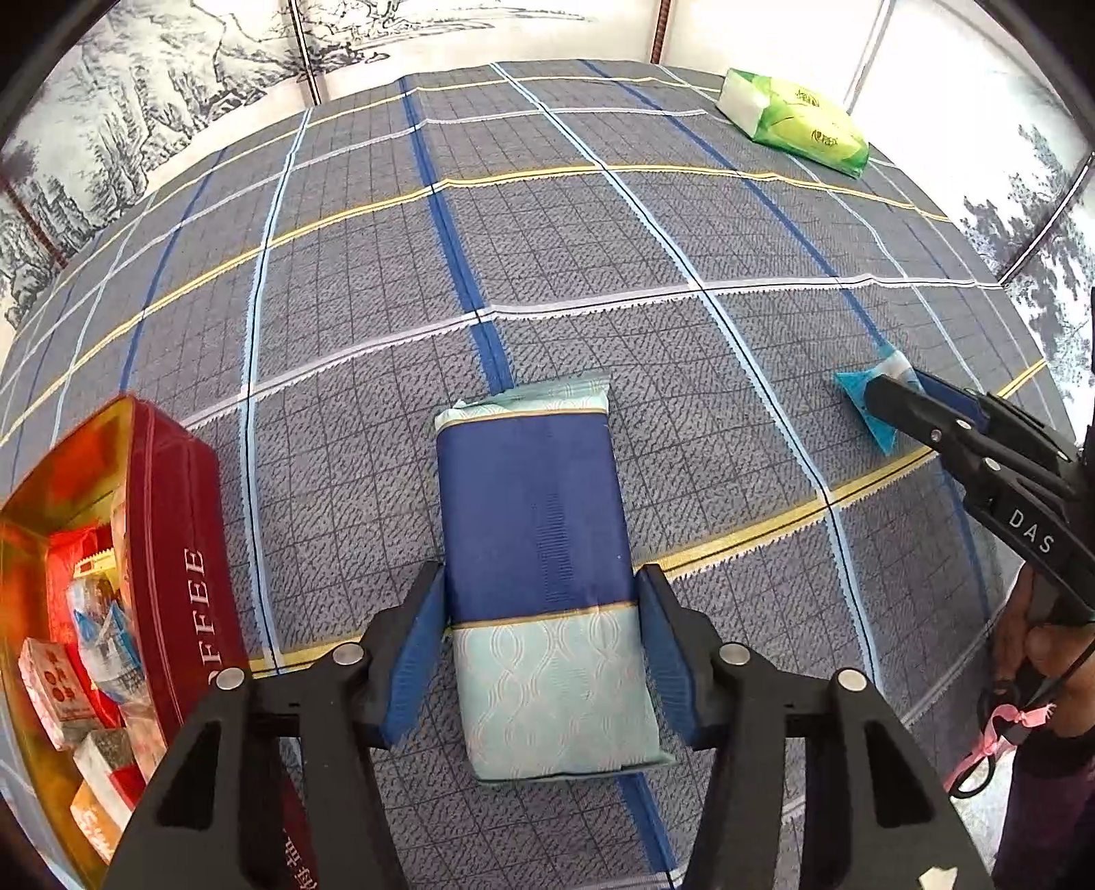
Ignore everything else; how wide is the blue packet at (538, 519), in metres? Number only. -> 0.051
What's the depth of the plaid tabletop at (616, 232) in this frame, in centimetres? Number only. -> 18.4
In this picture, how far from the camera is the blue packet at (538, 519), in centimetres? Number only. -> 11.3
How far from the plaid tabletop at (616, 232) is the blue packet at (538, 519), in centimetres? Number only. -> 15.3
